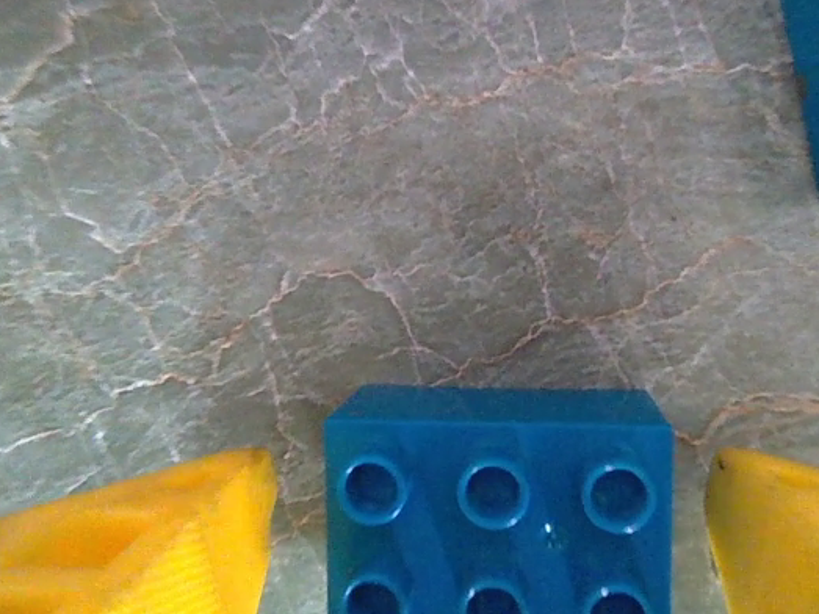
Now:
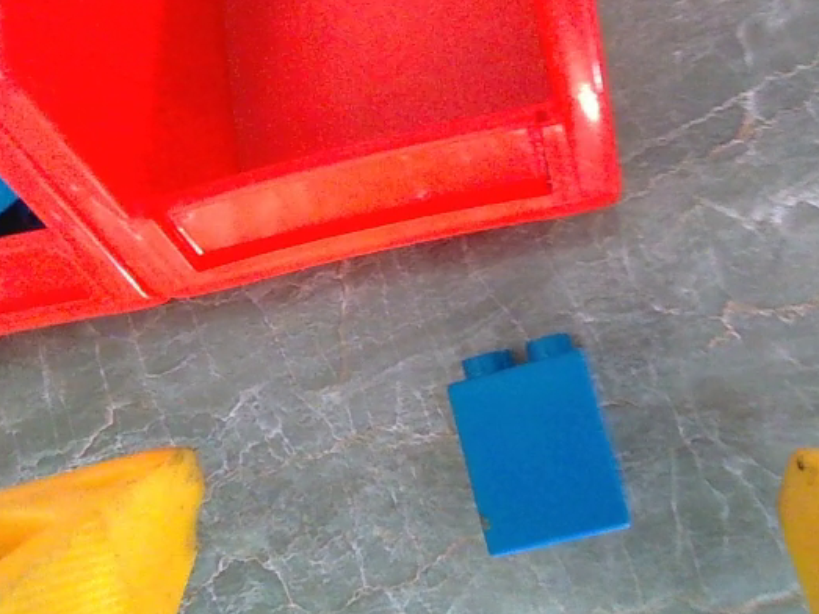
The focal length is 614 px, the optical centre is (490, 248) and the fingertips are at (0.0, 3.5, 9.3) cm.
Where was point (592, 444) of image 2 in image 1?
out of view
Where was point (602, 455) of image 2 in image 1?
out of view
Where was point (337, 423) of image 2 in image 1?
[510, 45]
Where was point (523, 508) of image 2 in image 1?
out of view
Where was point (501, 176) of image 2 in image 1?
out of view
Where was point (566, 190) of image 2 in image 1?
out of view
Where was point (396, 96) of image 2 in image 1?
out of view
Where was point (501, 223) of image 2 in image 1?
out of view
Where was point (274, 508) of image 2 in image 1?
[386, 189]
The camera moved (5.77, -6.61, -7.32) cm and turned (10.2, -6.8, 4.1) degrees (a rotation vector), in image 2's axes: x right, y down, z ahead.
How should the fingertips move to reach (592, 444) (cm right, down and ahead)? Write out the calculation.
Same point in image 1: out of view, so can't triangulate
Depth by eye ≈ 13.2 cm
Right of the camera = (x − centre x) × depth ÷ focal length = (592 − 490) × 13.2 ÷ 614 = 2.2 cm
Down from the camera = (y − centre y) × depth ÷ focal length = (444 − 248) × 13.2 ÷ 614 = 4.2 cm
Offset = (right, down, depth) − fingertips = (2.2, 4.2, 13.2) − (0.0, 3.5, 9.3) = (2.2, 0.7, 3.9) cm
Would the fingertips close on that exact spot? no
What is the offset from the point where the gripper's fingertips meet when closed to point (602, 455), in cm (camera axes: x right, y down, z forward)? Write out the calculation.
Same point in image 1: out of view, so can't triangulate
Depth by eye ≈ 13.2 cm
Right of the camera = (x − centre x) × depth ÷ focal length = (602 − 490) × 13.2 ÷ 614 = 2.4 cm
Down from the camera = (y − centre y) × depth ÷ focal length = (455 − 248) × 13.2 ÷ 614 = 4.5 cm
Offset = (right, down, depth) − fingertips = (2.4, 4.5, 13.2) − (0.0, 3.5, 9.3) = (2.4, 1.0, 3.9) cm
Would the fingertips close on that exact spot? no
